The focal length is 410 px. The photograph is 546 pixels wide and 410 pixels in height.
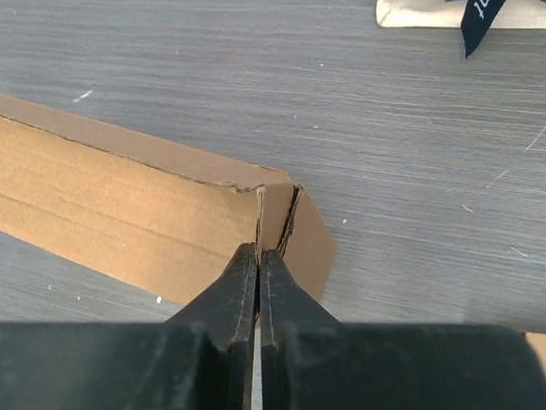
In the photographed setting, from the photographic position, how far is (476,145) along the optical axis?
332 mm

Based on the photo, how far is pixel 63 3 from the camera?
48.1 cm

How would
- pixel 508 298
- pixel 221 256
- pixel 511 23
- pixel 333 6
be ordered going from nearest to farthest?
1. pixel 221 256
2. pixel 508 298
3. pixel 511 23
4. pixel 333 6

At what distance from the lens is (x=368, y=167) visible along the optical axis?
0.346m

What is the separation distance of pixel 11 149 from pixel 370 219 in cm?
25.2

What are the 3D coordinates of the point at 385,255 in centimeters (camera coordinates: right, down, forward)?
(8.8, 4.0, 32.3)

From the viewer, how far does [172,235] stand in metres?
0.188

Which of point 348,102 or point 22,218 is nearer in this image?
point 22,218

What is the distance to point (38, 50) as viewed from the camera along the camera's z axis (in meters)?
0.467

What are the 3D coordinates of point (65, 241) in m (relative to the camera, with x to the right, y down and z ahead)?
(-0.102, 0.018, 0.199)

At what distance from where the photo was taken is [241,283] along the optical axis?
0.346ft

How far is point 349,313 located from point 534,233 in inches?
5.89

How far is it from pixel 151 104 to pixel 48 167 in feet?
0.726

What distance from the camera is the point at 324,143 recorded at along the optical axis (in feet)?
1.182

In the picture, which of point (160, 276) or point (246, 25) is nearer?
point (160, 276)

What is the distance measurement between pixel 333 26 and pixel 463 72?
0.413ft

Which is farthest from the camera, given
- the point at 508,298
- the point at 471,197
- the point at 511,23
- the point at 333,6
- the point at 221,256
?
the point at 333,6

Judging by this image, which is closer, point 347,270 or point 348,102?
point 347,270

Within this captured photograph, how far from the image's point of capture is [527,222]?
30.8 centimetres

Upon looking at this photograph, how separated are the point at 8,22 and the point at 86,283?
353 millimetres

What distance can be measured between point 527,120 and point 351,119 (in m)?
0.139

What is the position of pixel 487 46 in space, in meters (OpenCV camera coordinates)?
(0.184, -0.136, 0.353)

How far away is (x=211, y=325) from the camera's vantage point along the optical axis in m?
0.079
